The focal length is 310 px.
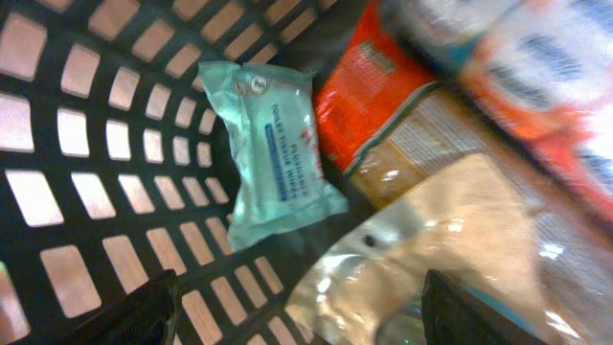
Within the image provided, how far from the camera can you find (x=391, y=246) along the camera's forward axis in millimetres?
170

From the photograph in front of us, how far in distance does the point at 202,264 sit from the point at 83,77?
0.353 ft

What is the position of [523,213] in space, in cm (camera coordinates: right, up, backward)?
(10.1, -1.9, -14.2)

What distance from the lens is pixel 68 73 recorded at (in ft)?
0.453

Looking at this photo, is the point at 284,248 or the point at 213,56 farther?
the point at 284,248

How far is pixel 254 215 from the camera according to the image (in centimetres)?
20.7

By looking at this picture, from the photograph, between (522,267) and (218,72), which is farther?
(218,72)

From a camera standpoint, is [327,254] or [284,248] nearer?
[327,254]

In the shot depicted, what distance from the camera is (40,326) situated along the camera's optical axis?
0.316 feet

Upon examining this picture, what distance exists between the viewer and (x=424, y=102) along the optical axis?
0.163 meters

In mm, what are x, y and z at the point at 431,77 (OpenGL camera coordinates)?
(70, 51, -169)

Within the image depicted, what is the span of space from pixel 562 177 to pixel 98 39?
22.9 centimetres

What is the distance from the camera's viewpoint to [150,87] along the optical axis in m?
0.174

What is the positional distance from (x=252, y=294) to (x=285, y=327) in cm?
3.0

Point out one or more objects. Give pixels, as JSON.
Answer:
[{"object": "clear bag", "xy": [431, 250]}]

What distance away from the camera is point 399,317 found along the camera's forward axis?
0.574ft

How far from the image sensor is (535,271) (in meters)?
0.142

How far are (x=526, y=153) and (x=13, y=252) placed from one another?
0.715ft
